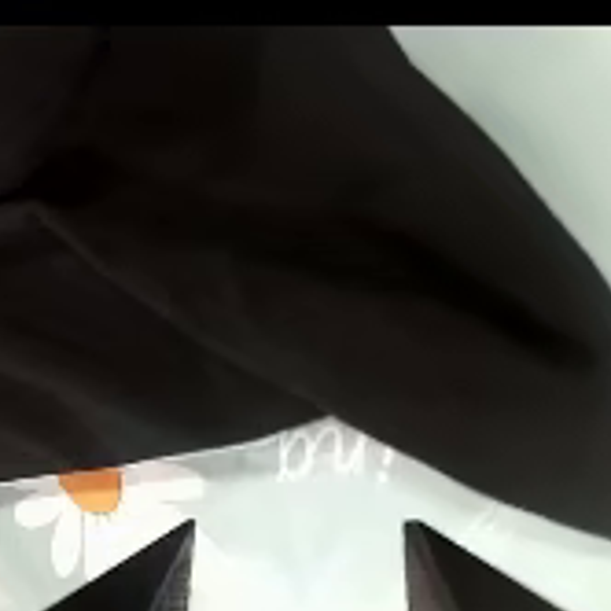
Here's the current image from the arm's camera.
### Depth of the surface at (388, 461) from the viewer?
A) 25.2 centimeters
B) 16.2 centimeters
A

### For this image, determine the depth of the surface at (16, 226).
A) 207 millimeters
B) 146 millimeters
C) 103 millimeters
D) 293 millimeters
D

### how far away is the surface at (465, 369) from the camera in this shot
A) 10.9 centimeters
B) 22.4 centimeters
B

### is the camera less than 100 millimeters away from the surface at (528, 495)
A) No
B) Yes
A

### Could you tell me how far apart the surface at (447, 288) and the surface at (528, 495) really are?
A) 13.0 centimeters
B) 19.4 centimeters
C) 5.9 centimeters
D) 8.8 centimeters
C

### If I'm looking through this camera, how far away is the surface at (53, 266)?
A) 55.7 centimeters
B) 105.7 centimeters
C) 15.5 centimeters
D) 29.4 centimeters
D

